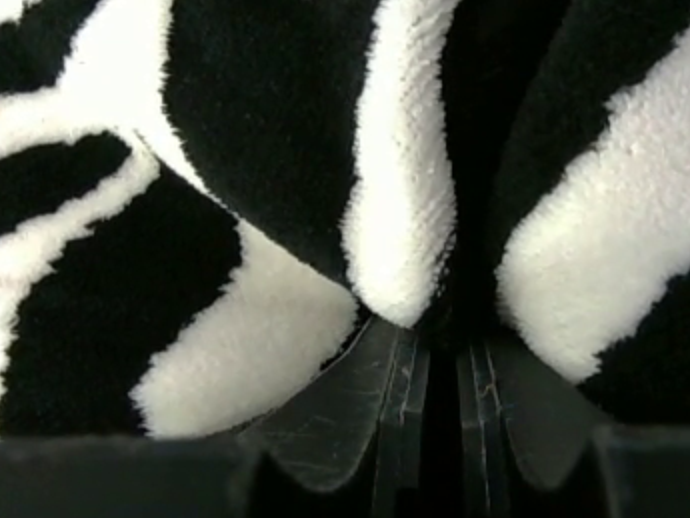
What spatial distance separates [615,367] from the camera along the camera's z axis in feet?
0.367

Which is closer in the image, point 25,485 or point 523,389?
point 25,485

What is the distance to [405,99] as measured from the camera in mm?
119

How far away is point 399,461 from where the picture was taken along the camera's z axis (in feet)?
0.246

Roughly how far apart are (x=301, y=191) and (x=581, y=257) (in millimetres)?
45

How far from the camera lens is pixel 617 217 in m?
0.111

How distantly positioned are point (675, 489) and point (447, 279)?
3.45 inches

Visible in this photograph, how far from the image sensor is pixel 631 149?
4.37 inches

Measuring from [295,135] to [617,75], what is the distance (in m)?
0.051

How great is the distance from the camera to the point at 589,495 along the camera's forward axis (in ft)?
0.115

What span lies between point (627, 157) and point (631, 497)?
3.48 inches

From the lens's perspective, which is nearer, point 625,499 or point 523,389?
point 625,499

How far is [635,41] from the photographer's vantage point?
4.38 inches

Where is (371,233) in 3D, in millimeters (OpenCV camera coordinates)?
(4, -4, 122)

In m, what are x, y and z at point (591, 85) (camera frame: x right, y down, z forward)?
(0.037, -0.026, 0.113)

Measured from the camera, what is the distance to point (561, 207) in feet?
0.371

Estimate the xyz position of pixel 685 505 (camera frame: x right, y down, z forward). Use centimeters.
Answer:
(1.4, 1.0, 3.1)

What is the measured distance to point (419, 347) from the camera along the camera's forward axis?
0.361 ft

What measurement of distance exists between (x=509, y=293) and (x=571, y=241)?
0.041ft

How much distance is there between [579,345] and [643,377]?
0.40 inches
